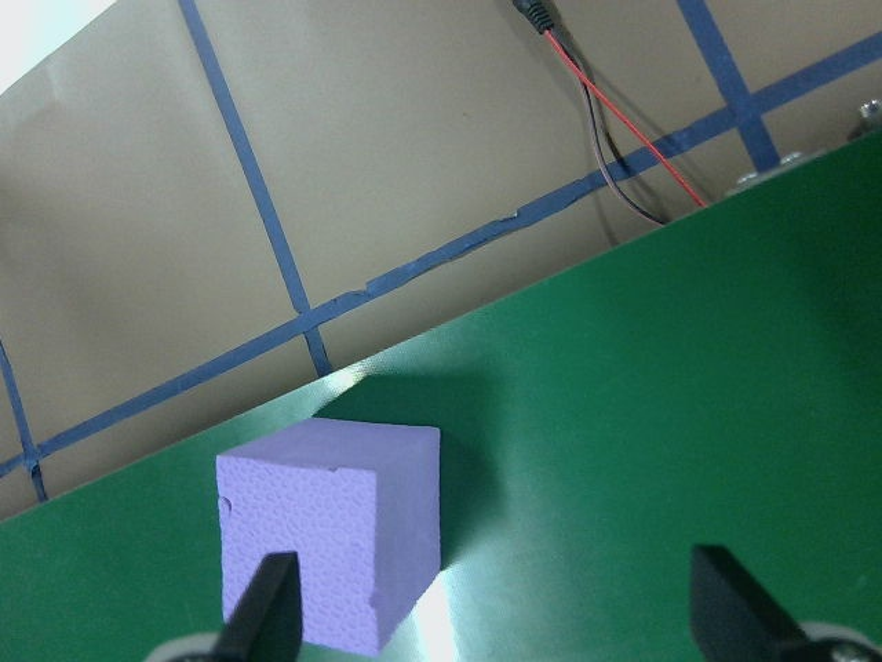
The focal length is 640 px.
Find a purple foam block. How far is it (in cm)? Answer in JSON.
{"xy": [331, 546], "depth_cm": 21.1}
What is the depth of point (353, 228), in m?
0.345
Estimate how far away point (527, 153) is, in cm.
31.0
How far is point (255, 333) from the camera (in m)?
0.371
